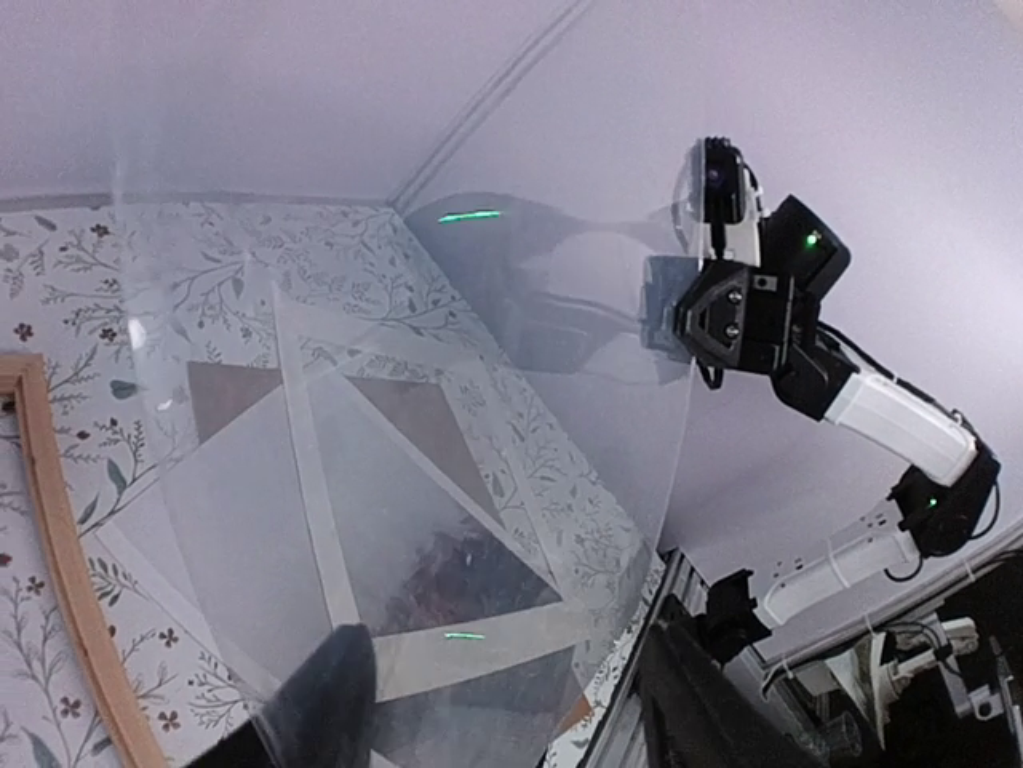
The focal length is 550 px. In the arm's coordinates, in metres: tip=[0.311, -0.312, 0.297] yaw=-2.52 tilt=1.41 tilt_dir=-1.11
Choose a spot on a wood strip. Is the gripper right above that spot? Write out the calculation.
Wood strip: pixel (144, 744)
Spot straight below the gripper: (169, 749)
Offset right in the image: about -0.019 m
Offset up in the image: about -0.006 m
Image right, in the arm's axes = (cos(yaw), sin(yaw)) = (cos(-2.52), sin(-2.52)) = (-0.813, -0.582)
Image up, in the arm's axes = (-sin(yaw), cos(yaw)) = (0.582, -0.813)
Move = offset right * image right + offset up * image up = -0.019 * (-0.813, -0.582) + (-0.006) * (0.582, -0.813) = (0.012, 0.016) m
Target = tip + move = (0.311, -0.312) + (0.012, 0.016) = (0.323, -0.296) m
Distance to move = sqrt(0.012^2 + 0.016^2) = 0.02000 m
Lined up (within 0.02 m)? 0.02000 >= 0.02, so no
